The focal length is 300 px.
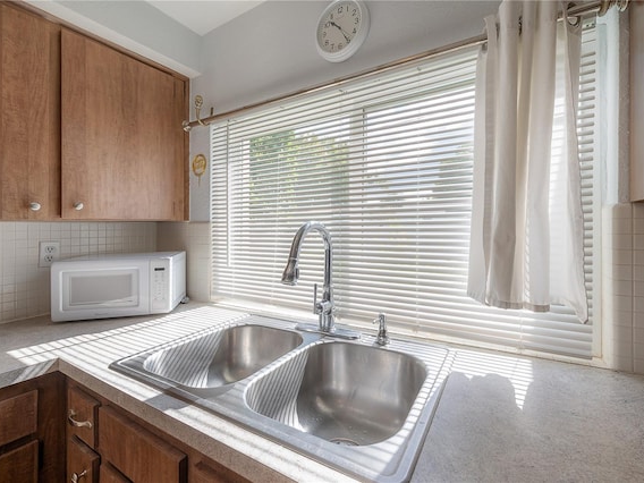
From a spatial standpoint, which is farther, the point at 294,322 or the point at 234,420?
the point at 294,322

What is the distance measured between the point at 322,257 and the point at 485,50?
3.12 feet

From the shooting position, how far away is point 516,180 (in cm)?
84

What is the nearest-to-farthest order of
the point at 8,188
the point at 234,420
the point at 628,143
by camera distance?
the point at 234,420
the point at 628,143
the point at 8,188

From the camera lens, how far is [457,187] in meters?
1.06

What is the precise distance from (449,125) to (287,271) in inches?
30.7

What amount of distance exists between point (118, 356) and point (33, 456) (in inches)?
15.7

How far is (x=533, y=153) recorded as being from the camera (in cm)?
82

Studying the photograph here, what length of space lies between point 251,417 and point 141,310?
1070 mm

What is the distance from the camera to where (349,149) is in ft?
4.27

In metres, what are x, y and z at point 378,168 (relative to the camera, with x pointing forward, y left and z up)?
(1.22, -0.23, 0.29)

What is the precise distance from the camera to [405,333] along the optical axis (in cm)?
117

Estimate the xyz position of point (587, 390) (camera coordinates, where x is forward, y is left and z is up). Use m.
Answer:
(0.74, -0.67, -0.38)

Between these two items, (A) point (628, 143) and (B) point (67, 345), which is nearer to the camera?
(A) point (628, 143)

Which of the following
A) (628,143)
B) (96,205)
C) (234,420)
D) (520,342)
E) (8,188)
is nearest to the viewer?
(234,420)

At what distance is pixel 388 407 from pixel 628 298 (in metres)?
0.75

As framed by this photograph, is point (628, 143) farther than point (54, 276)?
No

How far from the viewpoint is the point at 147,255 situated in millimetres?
1550

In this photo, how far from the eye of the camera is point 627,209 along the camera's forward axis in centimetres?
80

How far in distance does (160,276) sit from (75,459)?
0.72 meters

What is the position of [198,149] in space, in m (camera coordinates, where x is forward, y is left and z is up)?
(1.79, 0.71, 0.53)

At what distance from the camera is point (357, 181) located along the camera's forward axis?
1248 mm

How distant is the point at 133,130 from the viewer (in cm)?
155
